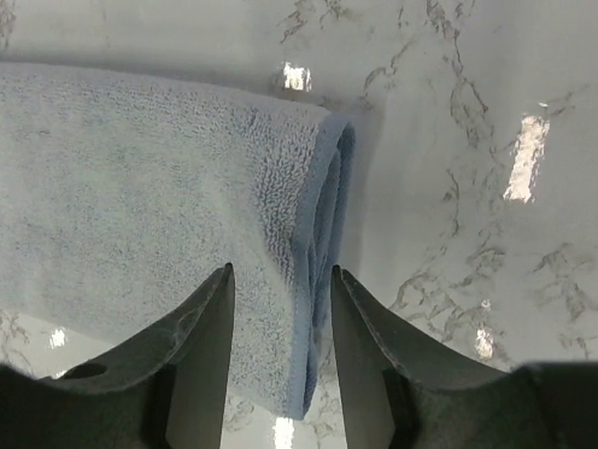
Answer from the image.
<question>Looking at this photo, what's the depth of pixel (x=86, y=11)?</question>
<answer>approx. 7.6 in</answer>
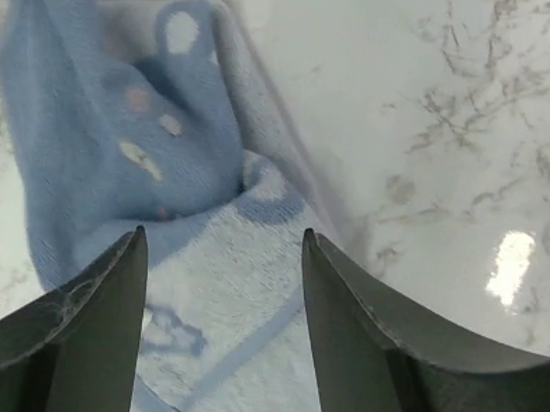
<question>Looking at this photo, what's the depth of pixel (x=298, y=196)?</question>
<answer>approx. 9.7 in</answer>
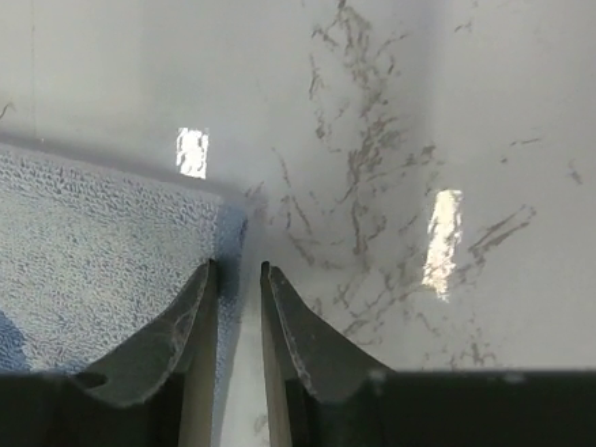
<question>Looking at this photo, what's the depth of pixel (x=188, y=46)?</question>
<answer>approx. 5.6 in</answer>
